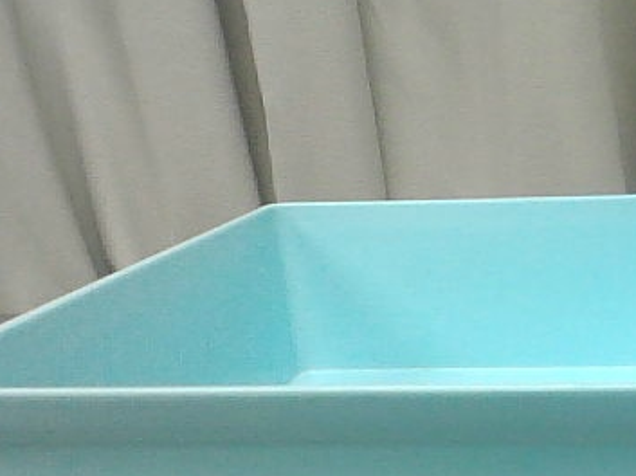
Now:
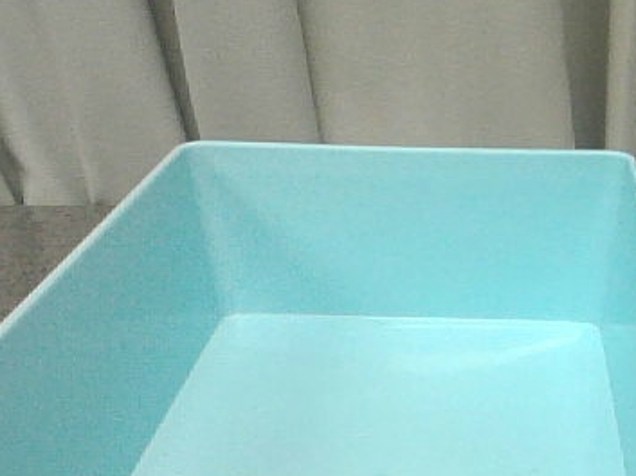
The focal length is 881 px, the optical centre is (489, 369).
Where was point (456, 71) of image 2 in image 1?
[520, 166]
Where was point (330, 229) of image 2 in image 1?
[403, 281]
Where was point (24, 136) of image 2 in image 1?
[121, 242]
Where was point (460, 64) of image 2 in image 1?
[523, 159]
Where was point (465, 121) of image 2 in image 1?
hidden
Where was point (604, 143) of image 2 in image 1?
out of view
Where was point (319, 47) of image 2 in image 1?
[393, 152]
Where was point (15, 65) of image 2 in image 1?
[118, 177]
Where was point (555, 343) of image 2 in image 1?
[627, 384]
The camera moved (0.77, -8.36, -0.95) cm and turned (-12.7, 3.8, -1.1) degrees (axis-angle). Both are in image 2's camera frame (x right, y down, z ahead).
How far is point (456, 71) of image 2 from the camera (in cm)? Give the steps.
In image 1: (520, 166)
Lens distortion: small
With the camera's turn undone = (520, 166) rotated by (12.7, -3.8, 1.1) degrees = (468, -54)
Disparity in y = -54 - 71 = -125 px
Pixels from centre = -54 - 369 = -423 px
Depth = (focal length * move down - pixels from centre * move ahead) / disparity = (881 * (-8.36) - (-423) * (-0.95)) / (-125) = (-7365.16 - 401.85) / (-125) = -7767.01 / (-125) = 62.1 cm
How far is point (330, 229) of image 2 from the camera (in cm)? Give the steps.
In image 1: (403, 281)
Lens distortion: small
With the camera's turn undone = (403, 281) rotated by (12.7, -3.8, 1.1) degrees = (341, 72)
Disparity in y = 72 - 229 = -157 px
Pixels from centre = 72 - 369 = -297 px
Depth = (focal length * move down - pixels from centre * move ahead) / disparity = (881 * (-8.36) - (-297) * (-0.95)) / (-157) = (-7365.16 - 282.15) / (-157) = -7647.31 / (-157) = 48.7 cm
